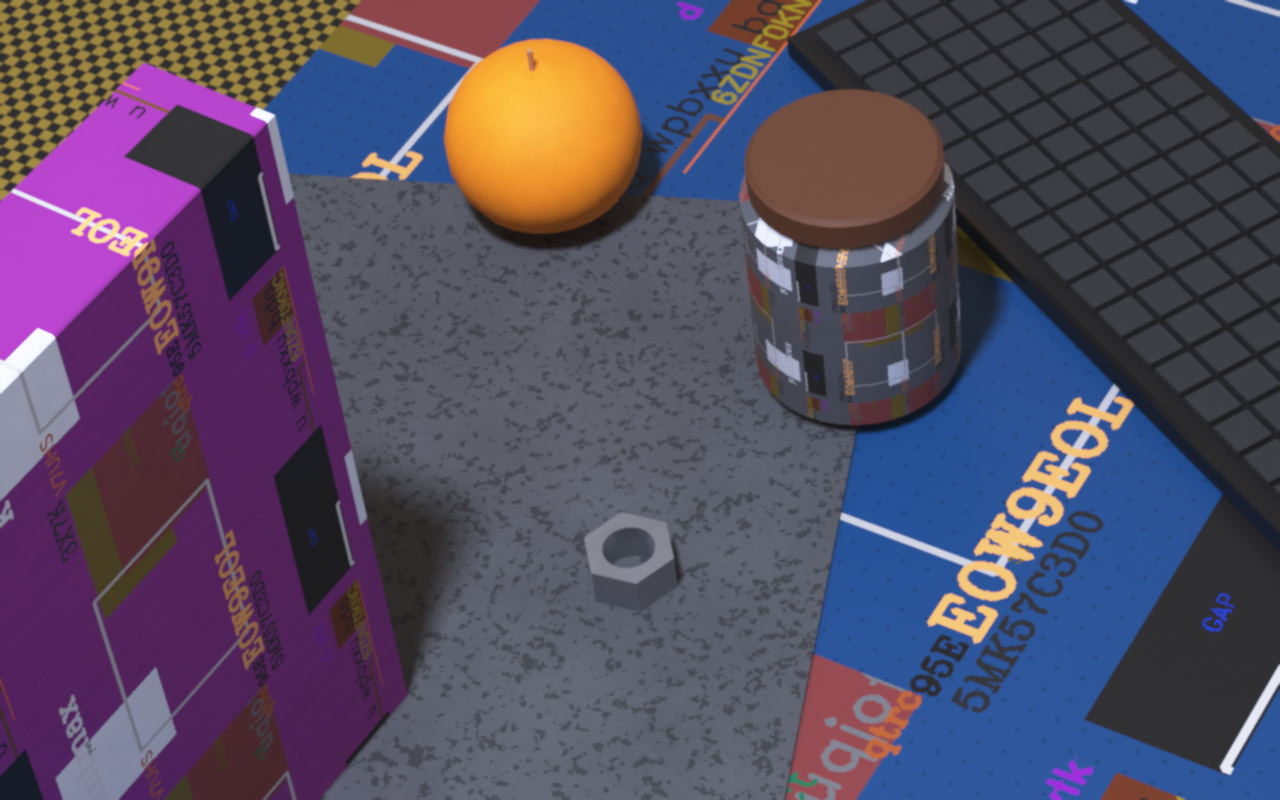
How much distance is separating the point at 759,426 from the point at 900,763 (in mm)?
176

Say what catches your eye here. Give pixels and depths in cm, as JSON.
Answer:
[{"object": "nut", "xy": [628, 543], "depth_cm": 143.1}]

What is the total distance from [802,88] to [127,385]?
0.520 meters

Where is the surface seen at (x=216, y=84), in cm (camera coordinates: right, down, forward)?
(-31.7, -23.7, 277.7)

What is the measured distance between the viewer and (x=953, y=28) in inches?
63.10

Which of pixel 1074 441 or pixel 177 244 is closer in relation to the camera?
pixel 177 244

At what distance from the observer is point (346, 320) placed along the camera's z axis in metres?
1.538

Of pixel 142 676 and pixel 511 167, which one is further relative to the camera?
pixel 511 167

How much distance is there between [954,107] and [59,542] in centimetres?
54.4

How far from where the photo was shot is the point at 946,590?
1412mm

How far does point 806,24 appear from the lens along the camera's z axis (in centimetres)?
163.9

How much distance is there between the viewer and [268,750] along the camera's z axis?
132.4 cm

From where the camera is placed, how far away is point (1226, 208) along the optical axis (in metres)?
1.513

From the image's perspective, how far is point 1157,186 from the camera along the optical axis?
1.525 metres

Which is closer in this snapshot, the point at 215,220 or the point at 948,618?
the point at 215,220

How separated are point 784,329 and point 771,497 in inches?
2.62

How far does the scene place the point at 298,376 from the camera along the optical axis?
1250 millimetres

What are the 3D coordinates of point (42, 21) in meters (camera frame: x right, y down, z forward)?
(-0.459, -0.291, 2.846)
